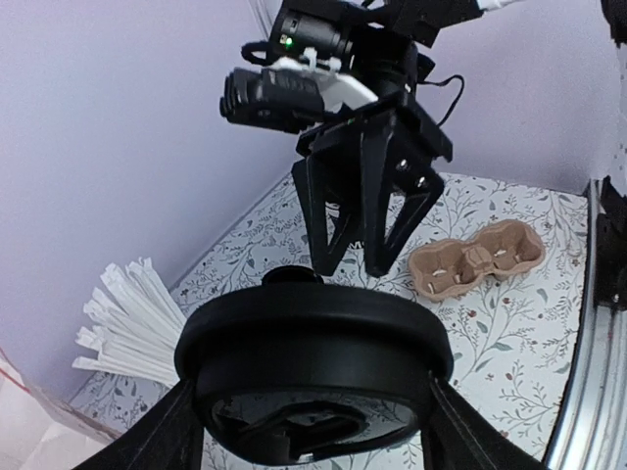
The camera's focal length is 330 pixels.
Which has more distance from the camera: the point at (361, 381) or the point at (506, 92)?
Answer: The point at (506, 92)
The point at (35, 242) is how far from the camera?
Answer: About 0.452m
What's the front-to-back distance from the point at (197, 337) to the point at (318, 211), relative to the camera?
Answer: About 0.136m
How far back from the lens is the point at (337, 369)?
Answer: About 0.068m
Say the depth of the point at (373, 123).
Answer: About 0.187m
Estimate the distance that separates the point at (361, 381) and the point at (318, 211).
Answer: About 0.155m
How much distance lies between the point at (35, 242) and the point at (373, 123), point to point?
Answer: About 0.592m
